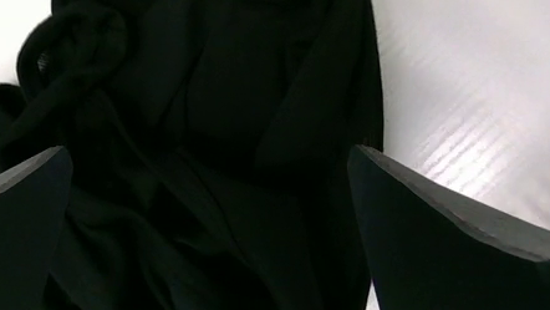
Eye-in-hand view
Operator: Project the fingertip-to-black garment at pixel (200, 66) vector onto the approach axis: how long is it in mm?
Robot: 102mm
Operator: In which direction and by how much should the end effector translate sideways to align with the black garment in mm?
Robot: 5mm left
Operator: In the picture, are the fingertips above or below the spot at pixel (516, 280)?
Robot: above
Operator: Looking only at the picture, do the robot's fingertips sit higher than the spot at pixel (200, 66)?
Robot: no
